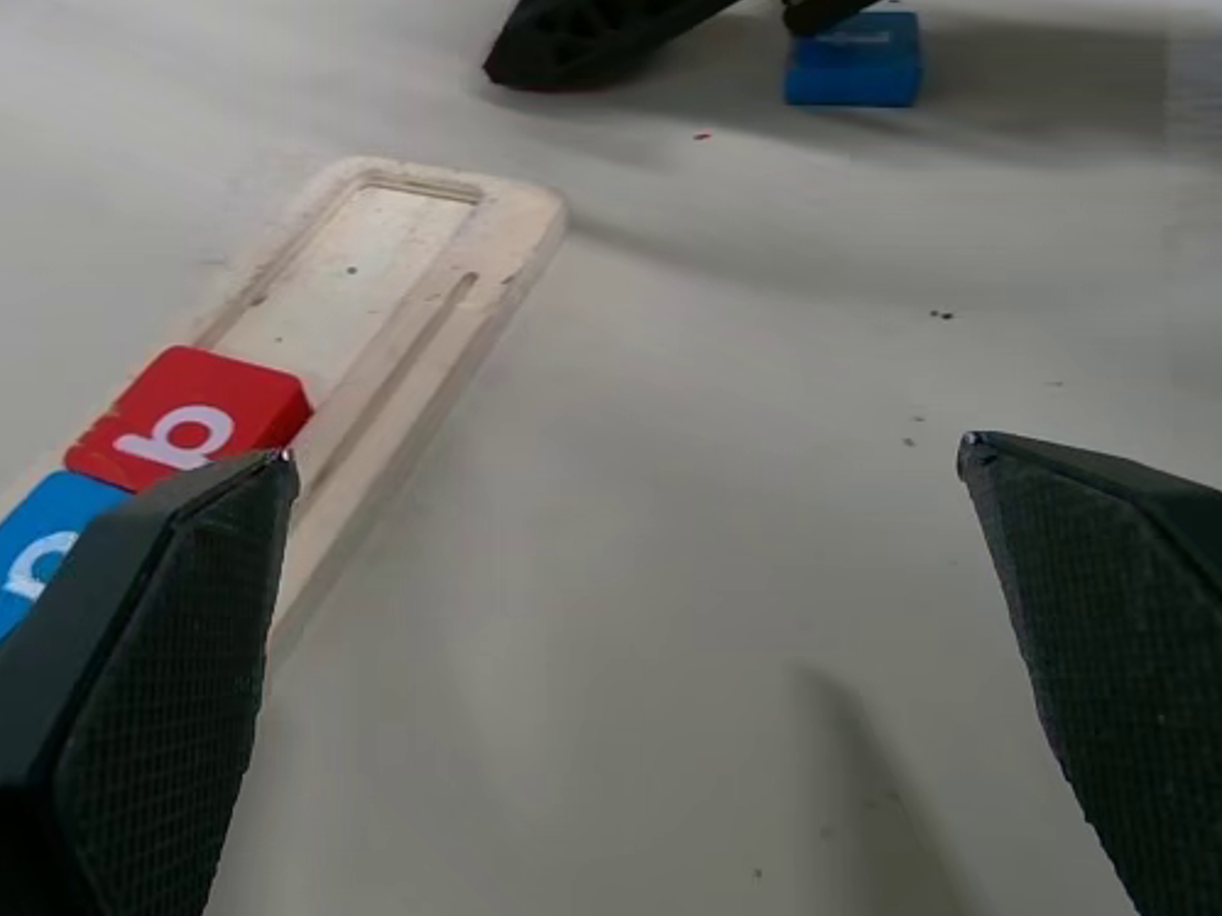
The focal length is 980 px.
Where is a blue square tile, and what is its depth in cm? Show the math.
Location: (858, 55)
Edge pixels: (789, 58), (922, 58)
Apparent span = 922 - 789 = 133 px
Actual span ≈ 2.9 cm
Depth = focal length * actual span / apparent span = 980 * 2.9 / 133 = 21.4 cm
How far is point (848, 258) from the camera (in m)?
0.186
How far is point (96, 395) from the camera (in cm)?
18.1
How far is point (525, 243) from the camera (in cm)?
19.4
